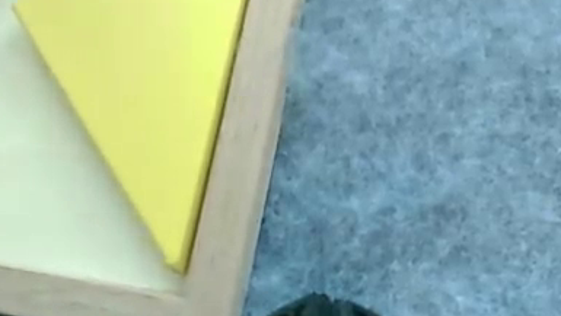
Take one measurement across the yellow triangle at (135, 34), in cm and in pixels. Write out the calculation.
Real size ≈ 4.7 cm
Edge pixels: (17, 7), (231, 56)
Apparent size = √((231 − 17)² + (56 − 7)²) = 220 px
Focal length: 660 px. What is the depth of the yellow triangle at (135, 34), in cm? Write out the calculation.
Distance = focal length × real size ÷ apparent size = 660 × 4.7 ÷ 220 = 14.1 cm
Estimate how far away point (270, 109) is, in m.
0.13
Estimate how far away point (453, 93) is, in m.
0.14
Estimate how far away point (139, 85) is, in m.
0.13
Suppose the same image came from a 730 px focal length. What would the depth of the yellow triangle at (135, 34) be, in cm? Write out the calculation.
Distance = focal length × real size ÷ apparent size = 730 × 4.7 ÷ 220 = 15.6 cm
